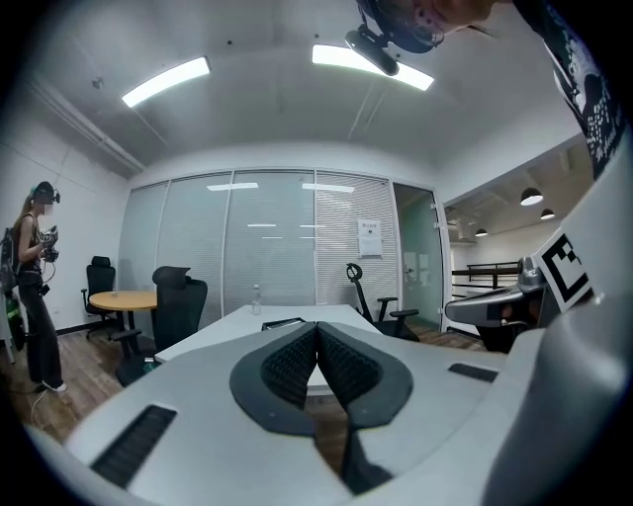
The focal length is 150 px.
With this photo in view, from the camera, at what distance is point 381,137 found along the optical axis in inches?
79.67

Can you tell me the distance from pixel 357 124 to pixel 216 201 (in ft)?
7.729

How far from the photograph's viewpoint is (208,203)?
1.656m

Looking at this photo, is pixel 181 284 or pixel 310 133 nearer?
pixel 181 284

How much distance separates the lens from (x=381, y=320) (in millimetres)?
1585

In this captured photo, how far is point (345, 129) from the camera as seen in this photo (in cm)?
194.6

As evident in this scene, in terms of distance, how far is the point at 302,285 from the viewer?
1.652m

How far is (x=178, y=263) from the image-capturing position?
152.5 cm

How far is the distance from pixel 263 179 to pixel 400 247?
2000 millimetres

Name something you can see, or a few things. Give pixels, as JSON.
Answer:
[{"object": "holder", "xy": [282, 322]}, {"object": "person", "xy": [35, 287]}]

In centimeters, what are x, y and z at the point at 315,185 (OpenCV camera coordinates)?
(0.5, -85.5, 181.7)

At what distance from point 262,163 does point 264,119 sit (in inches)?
37.10

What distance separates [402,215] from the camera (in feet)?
7.457

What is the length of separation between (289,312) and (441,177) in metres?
3.196

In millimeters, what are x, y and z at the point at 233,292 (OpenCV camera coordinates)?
(-931, 466, 1570)

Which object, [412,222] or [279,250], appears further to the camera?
[412,222]

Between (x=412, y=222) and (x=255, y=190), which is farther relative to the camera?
(x=412, y=222)

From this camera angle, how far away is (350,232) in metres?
1.784
